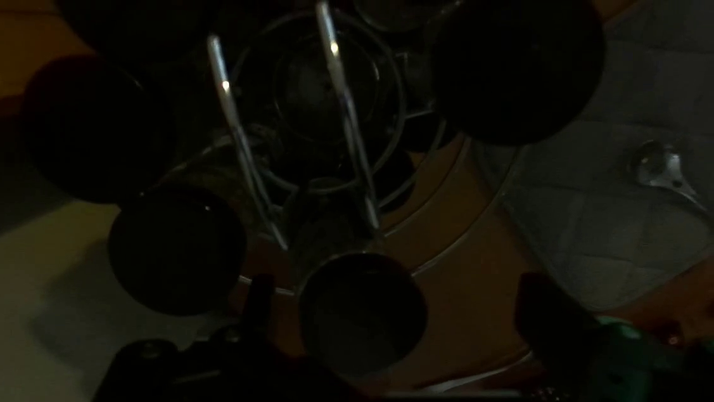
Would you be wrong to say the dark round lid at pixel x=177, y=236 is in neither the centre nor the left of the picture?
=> yes
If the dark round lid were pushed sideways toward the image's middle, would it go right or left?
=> right
